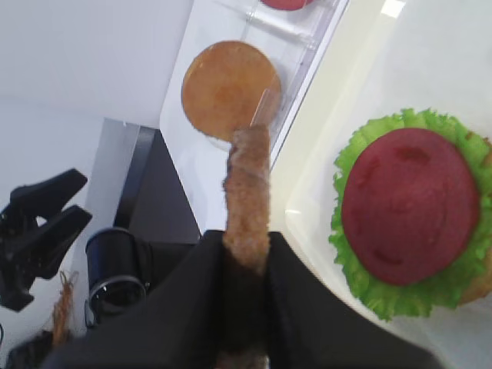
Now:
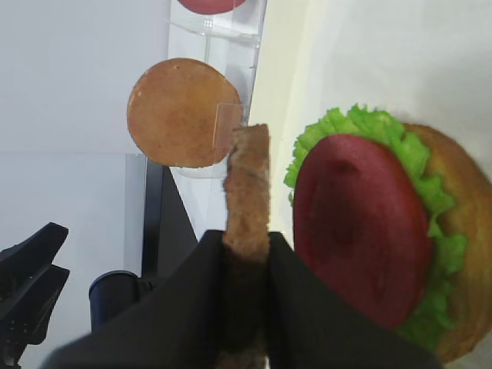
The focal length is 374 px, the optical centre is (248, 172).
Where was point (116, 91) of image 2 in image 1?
[127, 56]
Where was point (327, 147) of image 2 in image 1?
[400, 137]
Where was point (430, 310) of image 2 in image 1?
[470, 258]
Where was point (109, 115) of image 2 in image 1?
[115, 79]
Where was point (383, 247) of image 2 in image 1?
[439, 213]
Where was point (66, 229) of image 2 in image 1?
[84, 177]
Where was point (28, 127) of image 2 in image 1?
[32, 73]
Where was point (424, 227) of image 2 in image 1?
[478, 200]
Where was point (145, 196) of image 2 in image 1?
[130, 165]
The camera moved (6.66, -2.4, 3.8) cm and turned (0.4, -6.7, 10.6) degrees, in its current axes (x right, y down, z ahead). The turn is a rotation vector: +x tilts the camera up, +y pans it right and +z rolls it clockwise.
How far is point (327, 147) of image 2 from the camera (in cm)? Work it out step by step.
Same point in image 1: (400, 137)
Lens distortion: small
With the camera's turn undone = (400, 137) rotated by (-0.4, 6.7, -10.6) degrees = (444, 105)
Parallax in x = 444 − 327 = 117 px
Pixels from centre = 444 − 248 = 196 px
Depth = (focal length × move right − pixels from centre × move ahead) / parallax = (374 × 6.66 − 196 × 3.8) / 117 = (2490.84 − 744.8) / 117 = 1746.04 / 117 = 14.9 cm
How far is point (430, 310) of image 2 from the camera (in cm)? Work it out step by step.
Same point in image 1: (470, 258)
Lens distortion: small
With the camera's turn undone = (470, 258) rotated by (-0.4, 6.7, -10.6) degrees = (548, 218)
Parallax in x = 548 − 430 = 118 px
Pixels from centre = 548 − 248 = 300 px
Depth = (focal length × move right − pixels from centre × move ahead) / parallax = (374 × 6.66 − 300 × 3.8) / 118 = (2490.84 − 1140) / 118 = 1350.84 / 118 = 11.4 cm
